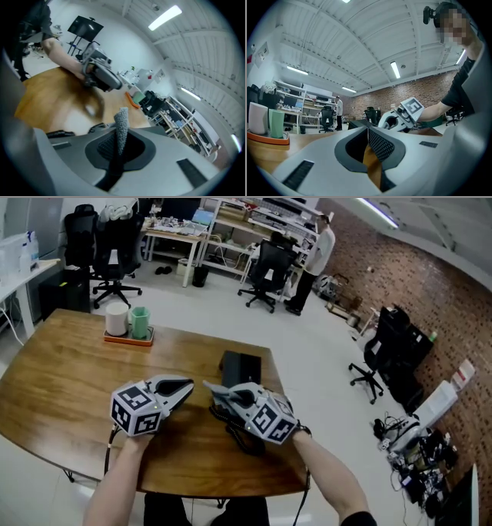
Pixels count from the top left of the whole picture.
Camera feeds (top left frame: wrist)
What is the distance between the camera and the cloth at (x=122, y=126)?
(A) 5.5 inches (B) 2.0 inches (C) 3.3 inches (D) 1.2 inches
C
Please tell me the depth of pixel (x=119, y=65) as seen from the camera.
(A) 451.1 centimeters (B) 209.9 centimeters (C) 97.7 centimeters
B
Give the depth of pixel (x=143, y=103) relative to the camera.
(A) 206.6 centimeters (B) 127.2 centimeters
A
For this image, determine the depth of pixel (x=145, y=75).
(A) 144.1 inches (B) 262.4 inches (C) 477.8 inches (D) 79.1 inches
D
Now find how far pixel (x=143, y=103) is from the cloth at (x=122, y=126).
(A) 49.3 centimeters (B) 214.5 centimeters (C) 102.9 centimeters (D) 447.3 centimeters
B
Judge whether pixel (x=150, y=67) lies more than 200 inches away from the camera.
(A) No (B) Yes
A
